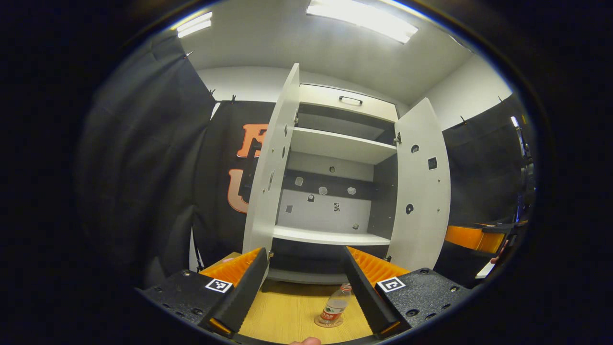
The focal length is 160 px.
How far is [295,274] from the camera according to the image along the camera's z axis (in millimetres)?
505

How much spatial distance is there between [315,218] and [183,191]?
79.7cm

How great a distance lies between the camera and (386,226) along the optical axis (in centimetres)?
57.7

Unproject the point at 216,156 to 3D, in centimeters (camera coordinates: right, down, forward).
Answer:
(-62.5, -14.3, 94.3)

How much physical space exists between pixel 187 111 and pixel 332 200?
1054mm

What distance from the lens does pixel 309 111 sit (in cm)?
67.6

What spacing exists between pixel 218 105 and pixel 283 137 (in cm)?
110.7

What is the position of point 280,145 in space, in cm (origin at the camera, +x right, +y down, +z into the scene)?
(-6.4, -8.9, 39.6)

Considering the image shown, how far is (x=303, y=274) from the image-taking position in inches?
20.23

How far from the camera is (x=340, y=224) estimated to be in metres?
0.765

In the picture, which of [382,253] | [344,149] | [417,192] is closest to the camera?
[417,192]

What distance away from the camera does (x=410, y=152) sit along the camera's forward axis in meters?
0.491

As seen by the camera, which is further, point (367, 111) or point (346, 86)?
point (346, 86)

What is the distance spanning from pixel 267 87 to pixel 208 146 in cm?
108.5

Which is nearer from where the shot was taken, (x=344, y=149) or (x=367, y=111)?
(x=367, y=111)

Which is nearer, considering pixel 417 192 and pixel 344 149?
pixel 417 192

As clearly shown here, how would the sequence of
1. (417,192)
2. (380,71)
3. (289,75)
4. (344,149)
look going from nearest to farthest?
(289,75), (417,192), (344,149), (380,71)

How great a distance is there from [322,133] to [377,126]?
32.2 cm

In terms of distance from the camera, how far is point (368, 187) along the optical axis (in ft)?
2.660

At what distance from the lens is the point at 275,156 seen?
35.8 centimetres

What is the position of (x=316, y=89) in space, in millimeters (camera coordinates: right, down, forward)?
(53, -452, 615)

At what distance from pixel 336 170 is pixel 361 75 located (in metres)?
1.824

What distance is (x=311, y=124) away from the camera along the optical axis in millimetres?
793
